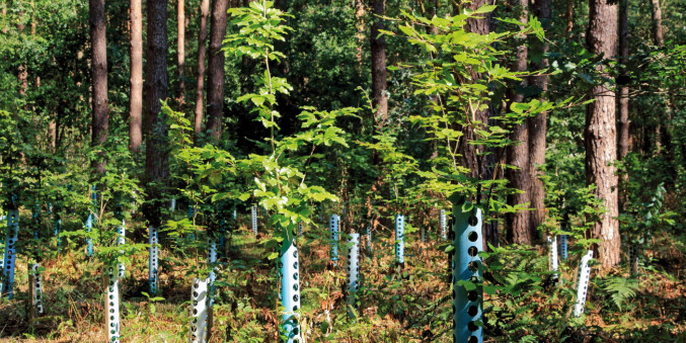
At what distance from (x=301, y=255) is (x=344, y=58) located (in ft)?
31.2

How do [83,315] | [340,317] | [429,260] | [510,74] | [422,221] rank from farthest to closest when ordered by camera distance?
[422,221] → [429,260] → [83,315] → [340,317] → [510,74]

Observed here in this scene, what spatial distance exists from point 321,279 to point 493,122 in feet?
9.78

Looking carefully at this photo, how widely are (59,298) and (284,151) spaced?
4.30m

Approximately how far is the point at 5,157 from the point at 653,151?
1223 centimetres

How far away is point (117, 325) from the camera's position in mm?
4473

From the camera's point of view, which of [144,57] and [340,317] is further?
[144,57]

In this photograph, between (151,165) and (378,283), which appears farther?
(151,165)

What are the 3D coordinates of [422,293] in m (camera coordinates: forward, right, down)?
(6.47, 0.93, 1.45)

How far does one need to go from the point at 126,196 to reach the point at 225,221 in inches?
58.6

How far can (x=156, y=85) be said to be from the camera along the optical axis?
11027 mm

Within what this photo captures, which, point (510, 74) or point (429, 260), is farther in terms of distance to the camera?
point (429, 260)

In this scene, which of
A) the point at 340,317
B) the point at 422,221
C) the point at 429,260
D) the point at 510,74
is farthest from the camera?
the point at 422,221

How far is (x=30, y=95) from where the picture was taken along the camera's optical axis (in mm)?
10373

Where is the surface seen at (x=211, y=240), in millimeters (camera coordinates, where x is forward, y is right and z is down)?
(6297, -1513, 791)

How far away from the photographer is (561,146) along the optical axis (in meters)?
11.5

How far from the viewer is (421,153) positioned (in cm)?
1511

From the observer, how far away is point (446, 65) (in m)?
2.58

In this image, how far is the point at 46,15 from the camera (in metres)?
16.8

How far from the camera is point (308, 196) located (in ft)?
11.1

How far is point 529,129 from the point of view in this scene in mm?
10822

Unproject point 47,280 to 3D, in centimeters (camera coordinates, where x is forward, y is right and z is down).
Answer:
(782, -423, 156)

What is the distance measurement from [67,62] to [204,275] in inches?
600
